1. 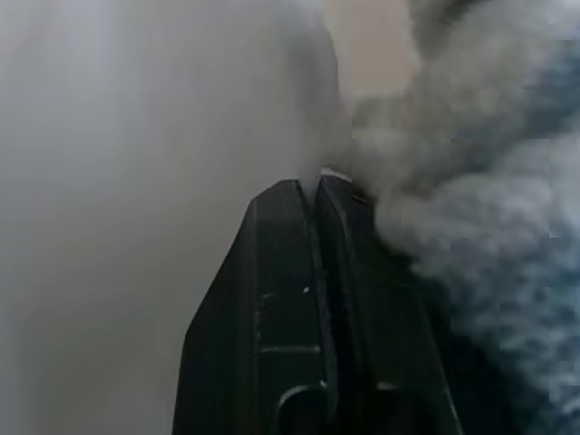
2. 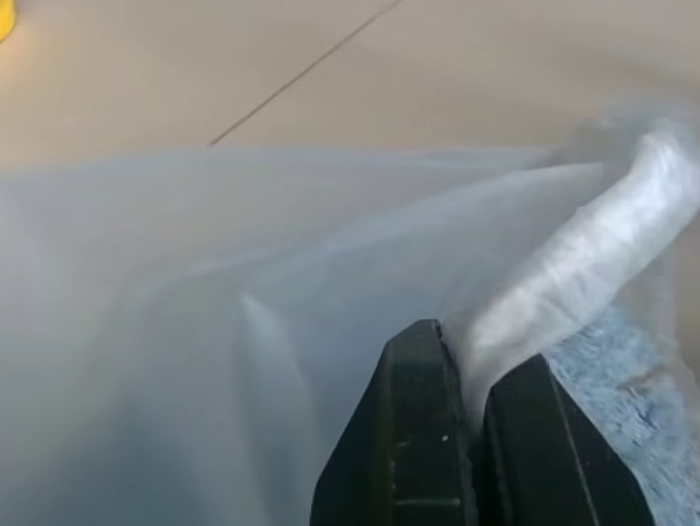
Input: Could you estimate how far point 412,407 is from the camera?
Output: 6.8 centimeters
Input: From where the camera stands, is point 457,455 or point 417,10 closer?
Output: Point 457,455
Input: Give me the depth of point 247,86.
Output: 28.4 centimeters
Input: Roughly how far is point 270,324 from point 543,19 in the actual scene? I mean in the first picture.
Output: 4.3 centimeters
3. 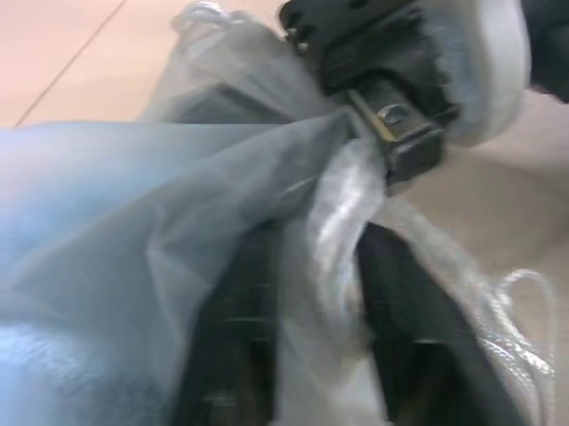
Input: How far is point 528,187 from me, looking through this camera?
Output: 15.1 centimeters
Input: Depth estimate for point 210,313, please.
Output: 6.3 centimeters
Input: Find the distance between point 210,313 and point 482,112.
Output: 7.9 centimeters
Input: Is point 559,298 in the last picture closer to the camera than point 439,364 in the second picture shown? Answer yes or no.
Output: No
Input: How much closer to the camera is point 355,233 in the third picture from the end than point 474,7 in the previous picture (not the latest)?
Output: 27.3 centimeters
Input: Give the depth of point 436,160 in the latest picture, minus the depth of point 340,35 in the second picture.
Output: -22.6 centimeters
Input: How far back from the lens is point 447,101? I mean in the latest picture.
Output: 8.6 centimeters
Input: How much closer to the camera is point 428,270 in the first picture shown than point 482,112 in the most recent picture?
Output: 2.2 centimeters
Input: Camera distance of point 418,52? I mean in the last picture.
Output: 8.4 centimeters
